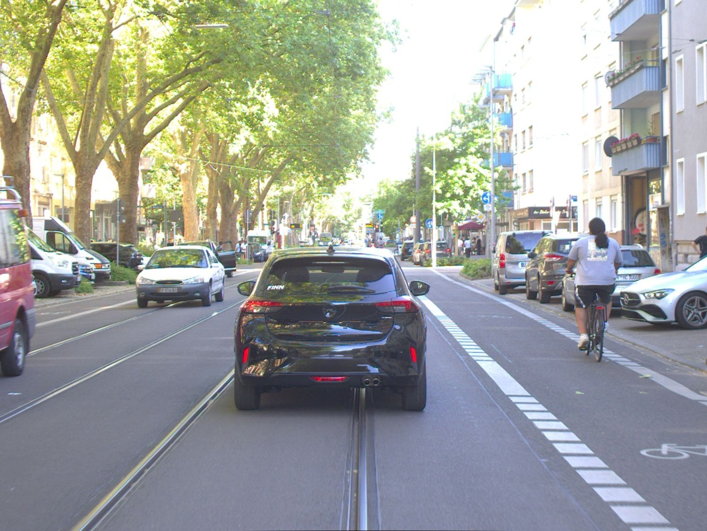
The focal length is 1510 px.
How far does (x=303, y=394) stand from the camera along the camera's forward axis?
12.8 m

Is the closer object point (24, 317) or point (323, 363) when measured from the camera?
point (323, 363)

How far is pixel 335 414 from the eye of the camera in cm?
1304

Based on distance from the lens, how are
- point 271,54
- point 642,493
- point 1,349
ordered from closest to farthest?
point 642,493 < point 1,349 < point 271,54

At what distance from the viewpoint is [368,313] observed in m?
12.5

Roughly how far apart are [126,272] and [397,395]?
150 ft

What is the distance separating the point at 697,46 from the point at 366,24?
2125cm

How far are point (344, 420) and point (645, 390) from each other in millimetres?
4824

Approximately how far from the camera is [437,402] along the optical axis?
14.2 metres

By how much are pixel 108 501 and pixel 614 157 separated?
202ft

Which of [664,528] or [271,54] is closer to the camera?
[664,528]

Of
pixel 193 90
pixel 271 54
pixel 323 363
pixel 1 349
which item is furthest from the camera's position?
pixel 193 90

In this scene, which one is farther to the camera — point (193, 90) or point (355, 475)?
point (193, 90)

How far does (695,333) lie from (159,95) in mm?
48421

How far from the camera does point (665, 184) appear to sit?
2204 inches

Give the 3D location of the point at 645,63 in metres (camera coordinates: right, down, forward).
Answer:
(10.69, -7.32, 55.23)

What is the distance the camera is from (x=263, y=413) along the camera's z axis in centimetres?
1307

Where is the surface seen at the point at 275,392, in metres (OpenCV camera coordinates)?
(-0.66, 1.07, 12.87)

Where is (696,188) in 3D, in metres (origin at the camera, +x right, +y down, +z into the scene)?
(11.30, -2.50, 49.74)

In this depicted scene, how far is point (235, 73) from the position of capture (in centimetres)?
6978

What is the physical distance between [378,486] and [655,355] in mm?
12822

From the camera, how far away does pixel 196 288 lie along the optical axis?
34.6m

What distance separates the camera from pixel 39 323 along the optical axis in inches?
691
